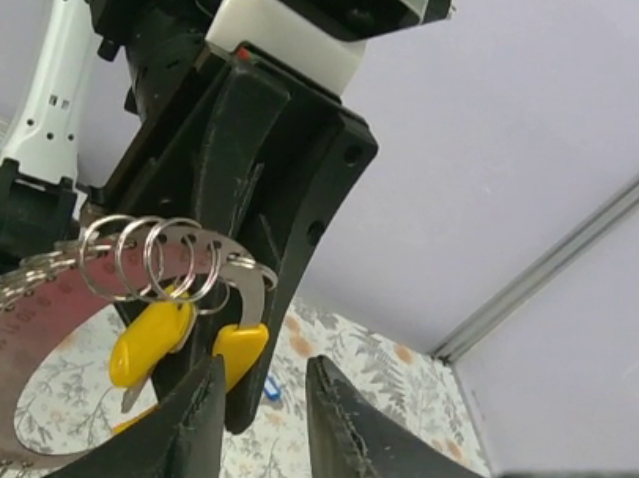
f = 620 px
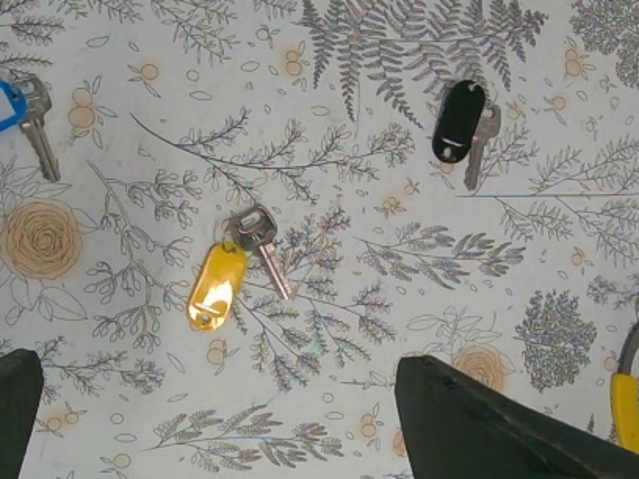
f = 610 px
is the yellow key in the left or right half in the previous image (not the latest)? left
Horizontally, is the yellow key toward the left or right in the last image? left
